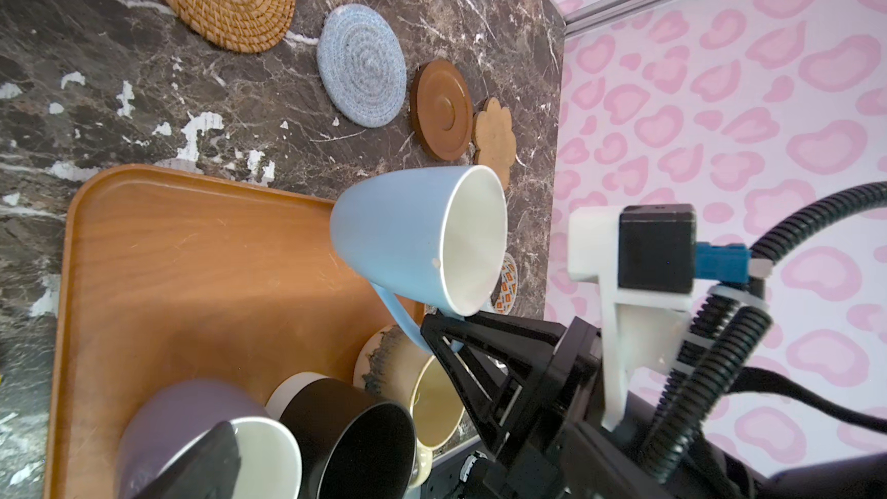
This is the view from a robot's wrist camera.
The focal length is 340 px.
(1) How far are the tips of the gripper jaws from the blue mug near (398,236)?
Solution: 11.4cm.
